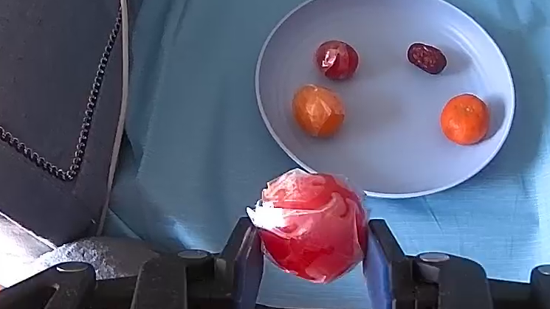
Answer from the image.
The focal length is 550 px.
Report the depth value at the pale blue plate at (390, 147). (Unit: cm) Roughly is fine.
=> 40 centimeters
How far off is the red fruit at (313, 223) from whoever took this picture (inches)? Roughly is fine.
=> 5 inches
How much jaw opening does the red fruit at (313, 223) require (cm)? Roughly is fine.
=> 3 centimeters
